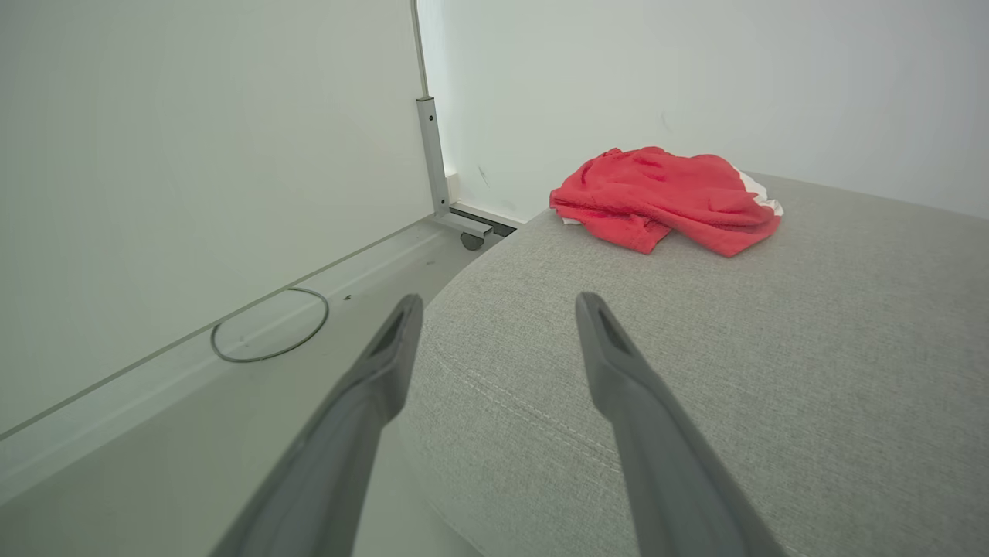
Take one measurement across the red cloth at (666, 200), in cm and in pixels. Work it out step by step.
Real size ≈ 19.5 cm
Edge pixels: (550, 196), (759, 204)
Apparent size = √((759 − 550)² + (204 − 196)²) = 209 px
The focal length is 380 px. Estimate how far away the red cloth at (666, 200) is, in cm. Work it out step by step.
Distance from the camera = focal length × real size / apparent size = 380 × 19.5 / 209 = 35.5 cm
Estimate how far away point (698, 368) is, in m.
0.243
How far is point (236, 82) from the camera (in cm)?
58.4
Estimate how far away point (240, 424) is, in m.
0.579
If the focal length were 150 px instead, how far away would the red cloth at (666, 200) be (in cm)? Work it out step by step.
Distance from the camera = focal length × real size / apparent size = 150 × 19.5 / 209 = 14.0 cm
